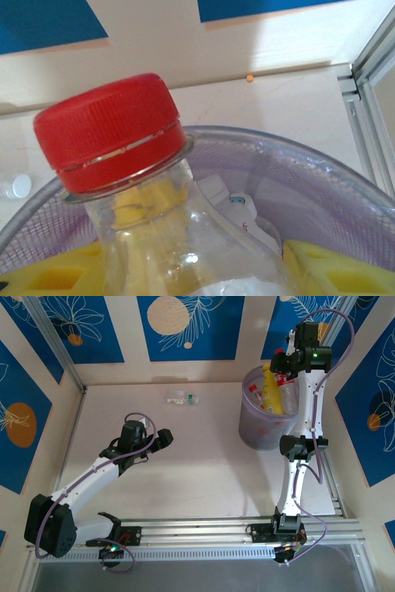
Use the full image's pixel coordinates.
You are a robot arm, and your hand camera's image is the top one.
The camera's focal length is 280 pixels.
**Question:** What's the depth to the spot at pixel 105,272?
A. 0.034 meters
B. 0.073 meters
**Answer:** B

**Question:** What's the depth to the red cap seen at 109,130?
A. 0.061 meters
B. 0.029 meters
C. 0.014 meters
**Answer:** A

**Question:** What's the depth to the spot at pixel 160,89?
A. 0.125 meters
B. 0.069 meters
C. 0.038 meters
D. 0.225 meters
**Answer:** B

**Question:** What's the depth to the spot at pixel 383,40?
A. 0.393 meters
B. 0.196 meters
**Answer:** A

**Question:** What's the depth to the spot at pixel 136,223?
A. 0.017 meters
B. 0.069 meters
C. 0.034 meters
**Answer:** B

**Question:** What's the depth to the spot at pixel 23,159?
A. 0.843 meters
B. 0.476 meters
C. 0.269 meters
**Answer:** B

